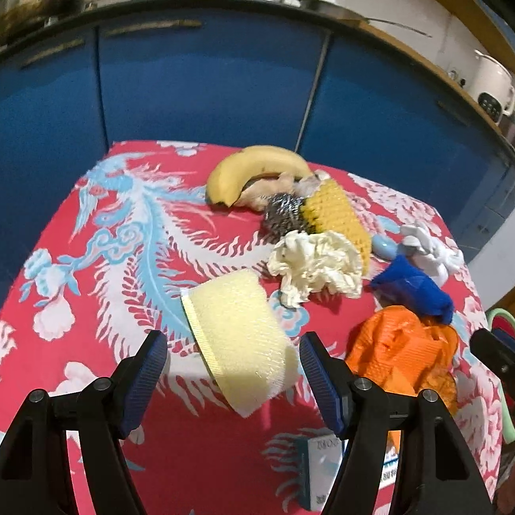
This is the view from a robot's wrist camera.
Suppose scene points in front of the lens get negative z values. Which object's z is the minimum of the two, the banana @ (257, 161) or the pale yellow sponge @ (250, 358)? Answer: the banana
If y counts upward from the bottom of the image, does max(y of the pale yellow sponge @ (250, 358), y of the white tissue @ (310, 263)) equal the y of the pale yellow sponge @ (250, 358)? Answer: no
If you read the image row by row starting at the bottom edge, which of the pale yellow sponge @ (250, 358) or the banana @ (257, 161) comes up first? Answer: the pale yellow sponge
For the banana @ (257, 161) and the white tissue @ (310, 263) to be equally far from the camera by moving only the banana @ (257, 161), should the banana @ (257, 161) go away from the camera or toward the camera? Answer: toward the camera
